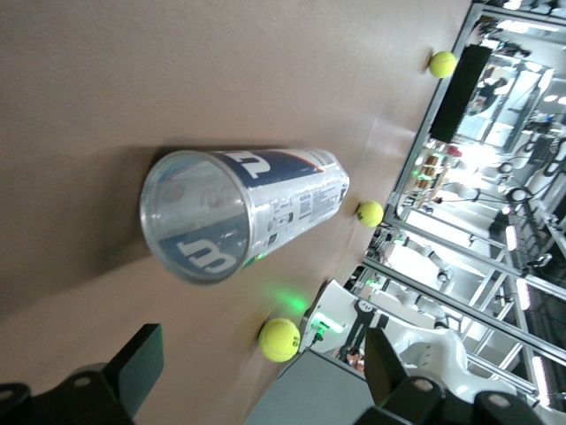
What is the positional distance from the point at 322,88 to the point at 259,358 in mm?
473

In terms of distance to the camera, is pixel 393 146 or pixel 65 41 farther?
pixel 393 146

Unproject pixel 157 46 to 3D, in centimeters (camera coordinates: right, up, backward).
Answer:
(-6.2, 8.3, -16.6)

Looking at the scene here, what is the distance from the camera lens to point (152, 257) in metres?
0.230

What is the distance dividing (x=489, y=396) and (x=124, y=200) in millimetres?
184

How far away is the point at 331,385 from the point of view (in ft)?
3.021

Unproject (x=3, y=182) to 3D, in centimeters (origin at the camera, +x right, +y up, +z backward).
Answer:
(-10.9, 1.3, -13.1)

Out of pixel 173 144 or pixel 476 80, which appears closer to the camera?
pixel 173 144

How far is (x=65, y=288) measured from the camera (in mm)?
177

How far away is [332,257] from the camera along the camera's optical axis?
33.10 inches

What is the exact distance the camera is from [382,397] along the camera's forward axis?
0.121m

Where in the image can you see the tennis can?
(248, 209)

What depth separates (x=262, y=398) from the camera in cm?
82.4

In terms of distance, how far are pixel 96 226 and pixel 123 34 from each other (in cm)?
9.4

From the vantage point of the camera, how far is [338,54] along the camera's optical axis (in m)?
0.365

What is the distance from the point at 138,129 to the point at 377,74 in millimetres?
452

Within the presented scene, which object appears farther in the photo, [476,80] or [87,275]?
[476,80]

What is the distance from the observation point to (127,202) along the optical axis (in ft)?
0.625
